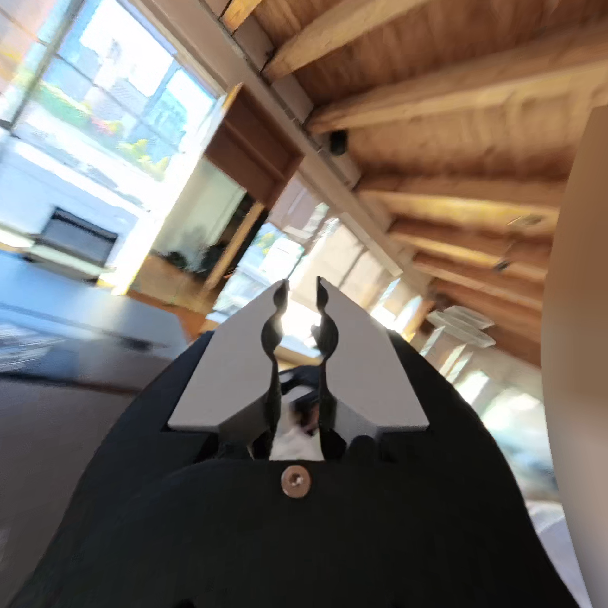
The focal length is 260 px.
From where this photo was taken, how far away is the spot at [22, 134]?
2295 millimetres
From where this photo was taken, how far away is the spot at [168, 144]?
2868 millimetres
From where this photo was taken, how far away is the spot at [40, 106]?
2286 millimetres
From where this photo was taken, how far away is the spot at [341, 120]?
2771 millimetres
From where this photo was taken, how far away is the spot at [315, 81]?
2899 millimetres
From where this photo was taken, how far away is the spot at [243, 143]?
2806 millimetres
